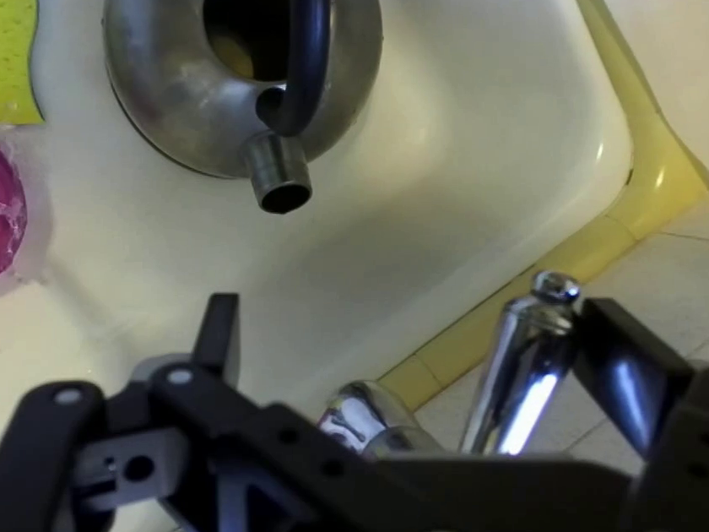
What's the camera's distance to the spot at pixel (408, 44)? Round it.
Depth: 50cm.

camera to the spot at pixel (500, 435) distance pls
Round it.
17cm.

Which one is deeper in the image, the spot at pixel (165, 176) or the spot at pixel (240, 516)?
The spot at pixel (165, 176) is further away.

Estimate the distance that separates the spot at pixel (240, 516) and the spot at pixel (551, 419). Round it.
I get 25cm.

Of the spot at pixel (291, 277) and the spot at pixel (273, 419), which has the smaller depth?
The spot at pixel (273, 419) is nearer the lens.

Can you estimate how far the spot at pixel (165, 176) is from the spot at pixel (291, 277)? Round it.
I get 13cm.

